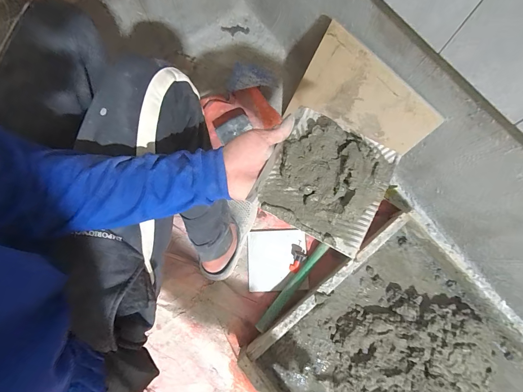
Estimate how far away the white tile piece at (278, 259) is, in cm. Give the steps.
Edges: (277, 229), (277, 291)
Physical span ~ 15.5 cm
Span in the image = 291 - 229 = 62 px
Focal length ~ 280 px
Depth = focal length * physical span / span in the image = 280 * 15.5 / 62 = 70.0 cm
